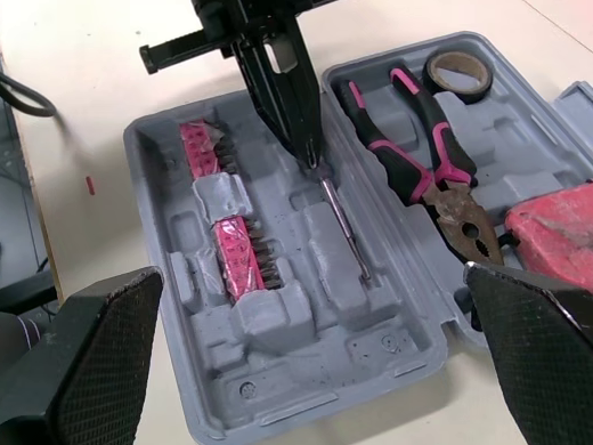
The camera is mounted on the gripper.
real distance the surface at (451, 24) to the surface at (522, 3):
6.8 cm
nearer of the surface at (59, 215) and the surface at (522, 3):
The surface at (59, 215)
the surface at (54, 270) depth:
25.9 cm
the surface at (303, 216)/the surface at (451, 24) closer to camera:
The surface at (303, 216)
distance camera to the surface at (254, 244):
24.0 cm
